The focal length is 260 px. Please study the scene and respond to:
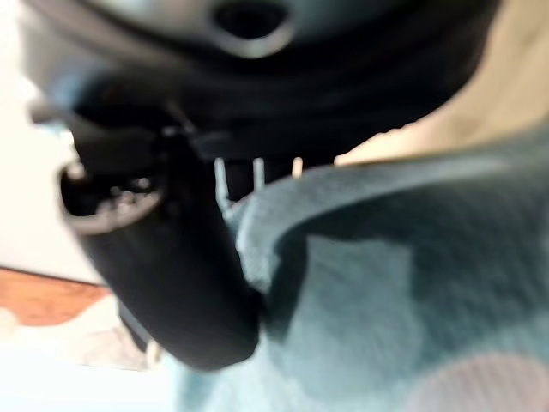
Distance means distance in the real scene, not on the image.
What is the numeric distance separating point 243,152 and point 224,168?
51mm

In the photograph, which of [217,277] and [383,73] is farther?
[217,277]

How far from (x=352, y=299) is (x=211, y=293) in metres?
0.04

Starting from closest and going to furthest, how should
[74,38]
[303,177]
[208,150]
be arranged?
[74,38], [208,150], [303,177]

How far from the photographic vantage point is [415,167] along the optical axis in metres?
0.07

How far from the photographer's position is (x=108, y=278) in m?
0.06

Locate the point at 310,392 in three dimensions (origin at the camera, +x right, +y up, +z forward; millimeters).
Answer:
(11, -53, 77)

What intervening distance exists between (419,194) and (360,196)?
0.01m

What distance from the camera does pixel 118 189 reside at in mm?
58

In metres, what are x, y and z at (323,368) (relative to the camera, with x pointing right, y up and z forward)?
(0.014, -0.043, 0.073)

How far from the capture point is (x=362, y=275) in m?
0.07

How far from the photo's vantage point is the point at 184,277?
0.07m

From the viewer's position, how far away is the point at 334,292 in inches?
2.79

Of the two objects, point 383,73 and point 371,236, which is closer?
point 383,73

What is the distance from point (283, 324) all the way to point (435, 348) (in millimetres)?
39

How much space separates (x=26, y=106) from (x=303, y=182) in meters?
0.07

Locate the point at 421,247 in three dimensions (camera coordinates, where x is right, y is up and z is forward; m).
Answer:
(0.037, -0.008, 0.065)

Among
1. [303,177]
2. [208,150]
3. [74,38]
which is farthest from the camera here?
[303,177]

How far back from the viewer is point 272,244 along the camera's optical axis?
8.2cm

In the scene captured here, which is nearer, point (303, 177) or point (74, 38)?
point (74, 38)

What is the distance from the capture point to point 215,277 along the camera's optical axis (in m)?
0.07

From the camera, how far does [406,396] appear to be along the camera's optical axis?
0.06m

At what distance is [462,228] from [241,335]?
6.9cm
